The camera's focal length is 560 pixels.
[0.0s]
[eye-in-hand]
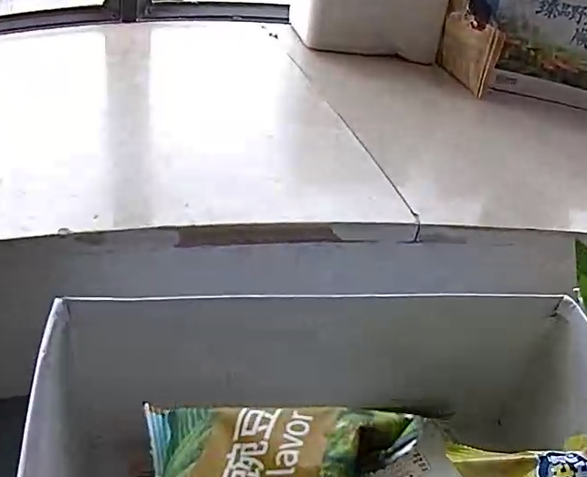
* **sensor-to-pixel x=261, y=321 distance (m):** 0.278
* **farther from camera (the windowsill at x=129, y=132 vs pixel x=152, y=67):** pixel x=152, y=67
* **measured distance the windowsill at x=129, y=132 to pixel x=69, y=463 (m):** 0.243
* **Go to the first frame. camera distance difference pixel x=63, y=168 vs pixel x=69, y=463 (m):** 0.099
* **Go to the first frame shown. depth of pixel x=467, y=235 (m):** 0.345
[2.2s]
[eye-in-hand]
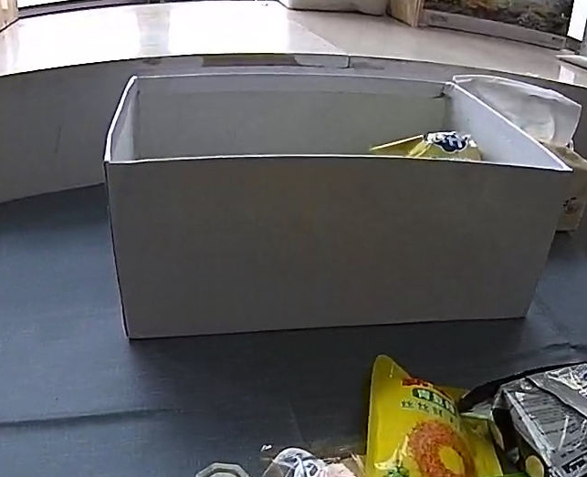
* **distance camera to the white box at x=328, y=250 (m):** 0.335
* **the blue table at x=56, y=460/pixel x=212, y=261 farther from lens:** pixel x=212, y=261
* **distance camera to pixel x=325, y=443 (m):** 0.281
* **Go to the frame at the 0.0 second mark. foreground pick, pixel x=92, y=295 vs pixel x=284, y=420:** pixel x=284, y=420
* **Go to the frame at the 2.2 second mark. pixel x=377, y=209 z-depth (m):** 0.326
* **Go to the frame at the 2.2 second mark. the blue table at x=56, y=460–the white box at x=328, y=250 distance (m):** 0.195
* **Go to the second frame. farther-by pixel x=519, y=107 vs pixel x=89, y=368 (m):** 0.183
